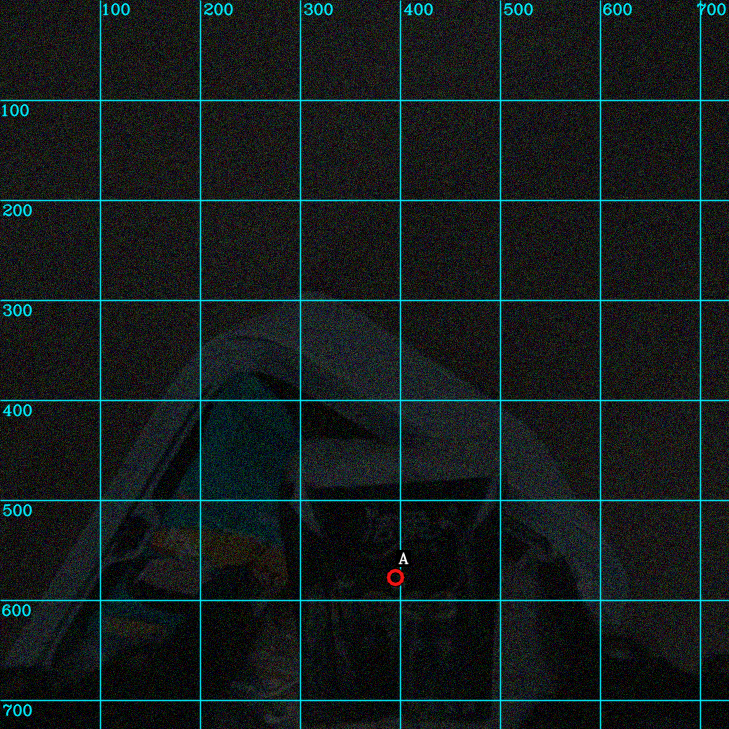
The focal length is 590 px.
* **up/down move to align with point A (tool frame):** up 1.3 centimeters
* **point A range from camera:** 13.8 centimeters
